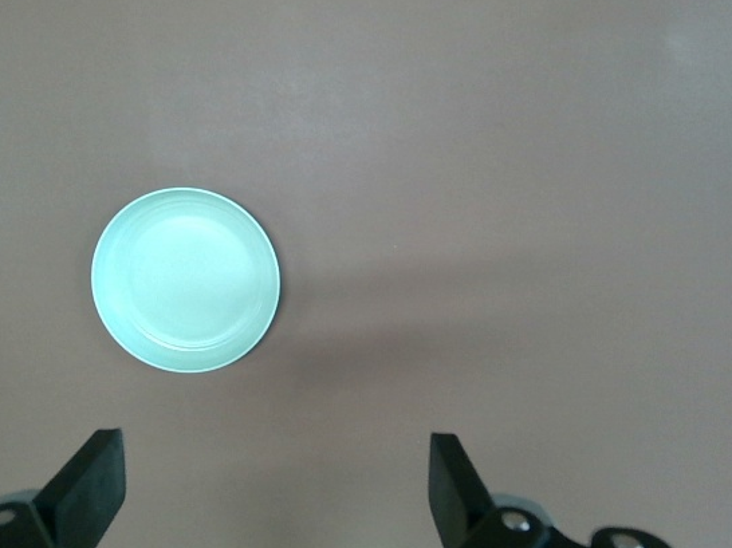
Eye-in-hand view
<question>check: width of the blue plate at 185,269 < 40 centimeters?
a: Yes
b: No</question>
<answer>a</answer>
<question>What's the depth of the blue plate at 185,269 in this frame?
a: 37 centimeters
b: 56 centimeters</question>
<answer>b</answer>
